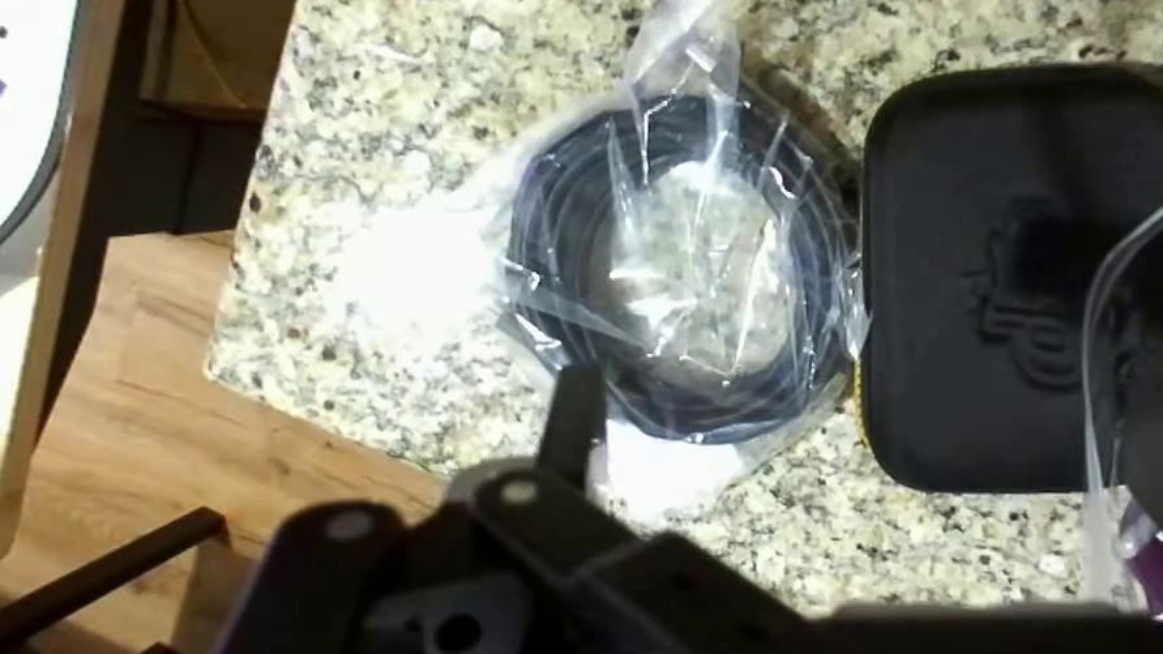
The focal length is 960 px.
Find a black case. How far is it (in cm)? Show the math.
Location: (1021, 159)
Opposite edges: (1017, 491), (1029, 67)
Size in pixels = √((1029 - 1017)² + (491 - 67)²) = 424 px
Physical size ≈ 13.3 cm
Distance from the camera = focal length × physical size / size in pixels = 960 × 13.3 / 424 = 30.1 cm
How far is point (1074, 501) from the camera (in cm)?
35.8
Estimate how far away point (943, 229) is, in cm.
29.4
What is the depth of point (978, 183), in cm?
29.2
